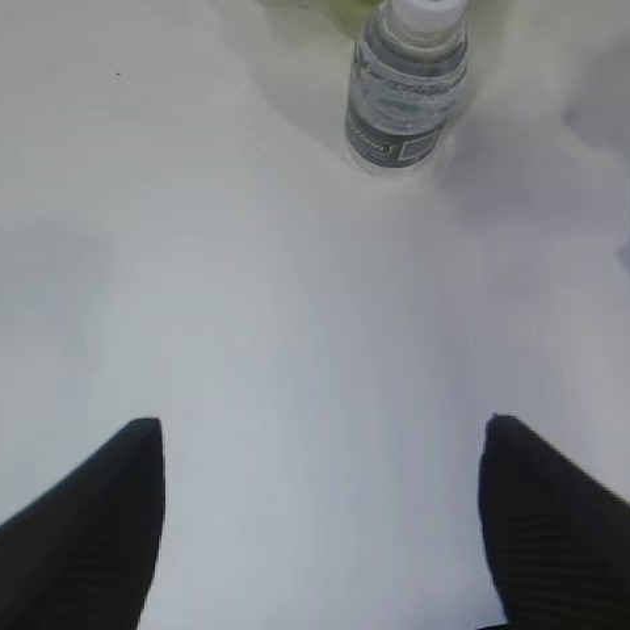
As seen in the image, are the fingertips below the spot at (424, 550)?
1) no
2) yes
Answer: 1) no
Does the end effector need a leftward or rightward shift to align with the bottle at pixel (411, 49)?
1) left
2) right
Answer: 2) right
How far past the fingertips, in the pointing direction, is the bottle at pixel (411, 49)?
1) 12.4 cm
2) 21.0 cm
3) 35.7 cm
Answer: 2) 21.0 cm
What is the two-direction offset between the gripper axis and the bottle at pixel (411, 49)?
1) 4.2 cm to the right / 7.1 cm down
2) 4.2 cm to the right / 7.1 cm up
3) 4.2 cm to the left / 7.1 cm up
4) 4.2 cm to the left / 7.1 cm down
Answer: 2) 4.2 cm to the right / 7.1 cm up
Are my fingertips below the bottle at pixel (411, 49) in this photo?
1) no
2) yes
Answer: 2) yes
